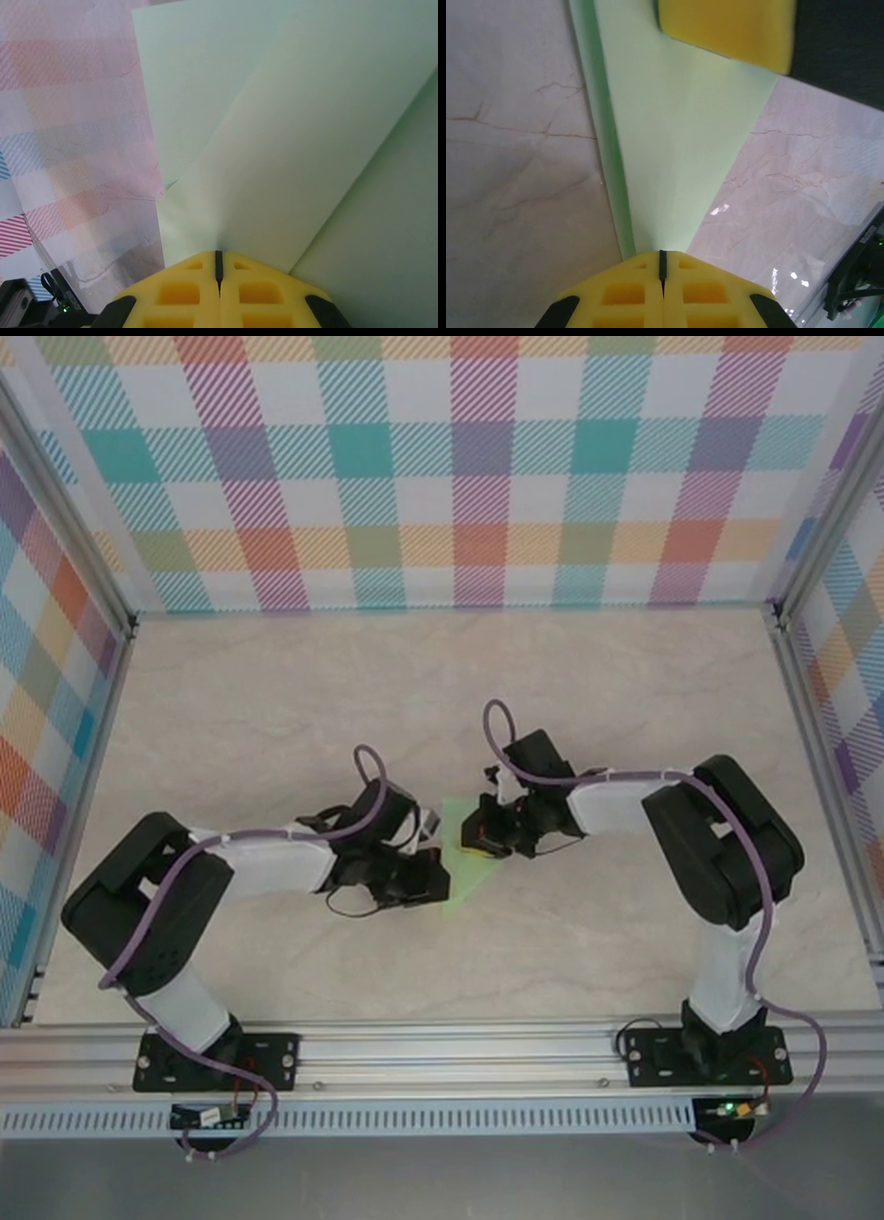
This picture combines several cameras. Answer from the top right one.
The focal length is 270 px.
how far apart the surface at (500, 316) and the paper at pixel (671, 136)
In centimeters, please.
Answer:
7.1 cm
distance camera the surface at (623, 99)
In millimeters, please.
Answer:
75 mm
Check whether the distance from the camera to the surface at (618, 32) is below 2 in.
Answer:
no
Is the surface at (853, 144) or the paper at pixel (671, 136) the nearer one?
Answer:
the paper at pixel (671, 136)
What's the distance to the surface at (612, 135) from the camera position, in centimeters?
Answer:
7.8 cm
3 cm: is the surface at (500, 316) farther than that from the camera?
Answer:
yes
